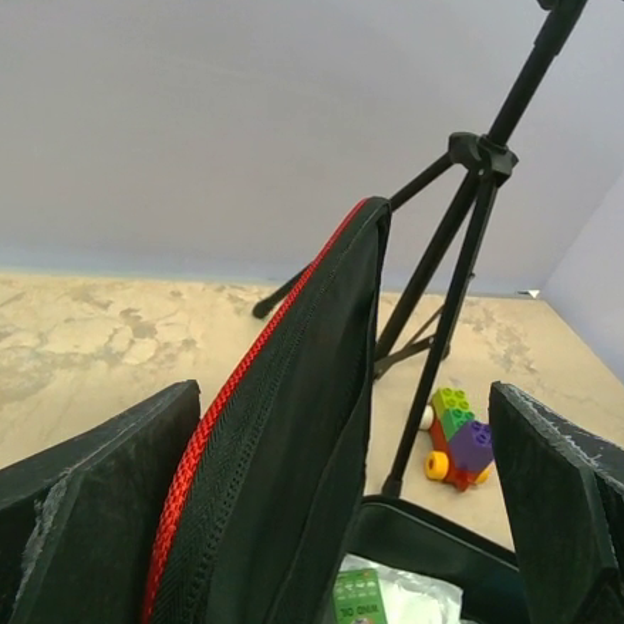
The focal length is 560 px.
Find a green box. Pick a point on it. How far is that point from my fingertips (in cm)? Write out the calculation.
Where the fingertips would meet: pixel (342, 395), depth ≈ 14.8 cm
Green box: pixel (358, 609), depth ≈ 37.2 cm
Forward = object depth - fingertip depth = 37.2 - 14.8 = 22.4 cm
Right of the fingertips ≈ -0.1 cm
Down from the fingertips ≈ 18.1 cm
Distance = √(forward² + right² + down²) = √(22.4² + (-0.1)² + 18.1²) = 28.8 cm
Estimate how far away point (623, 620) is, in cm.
7.3
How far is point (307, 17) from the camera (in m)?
0.559
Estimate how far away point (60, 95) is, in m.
0.512
